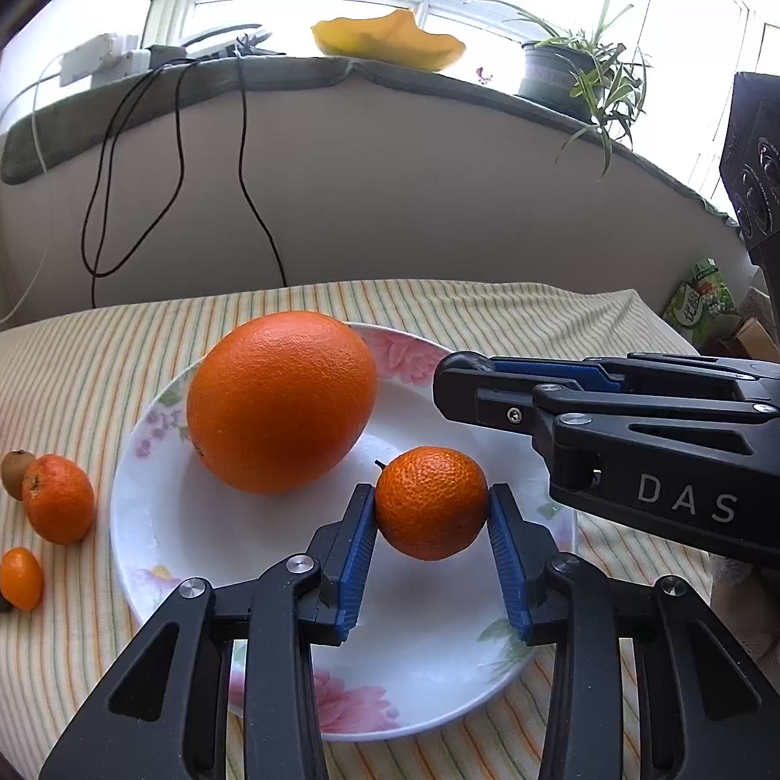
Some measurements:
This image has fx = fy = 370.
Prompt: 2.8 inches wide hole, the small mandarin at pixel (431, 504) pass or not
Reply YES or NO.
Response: YES

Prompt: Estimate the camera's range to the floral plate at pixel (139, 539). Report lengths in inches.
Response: 3.5 inches

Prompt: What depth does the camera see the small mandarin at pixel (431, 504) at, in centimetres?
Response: 10.2 centimetres

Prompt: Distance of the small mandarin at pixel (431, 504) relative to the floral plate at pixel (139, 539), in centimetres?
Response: 10.2 centimetres

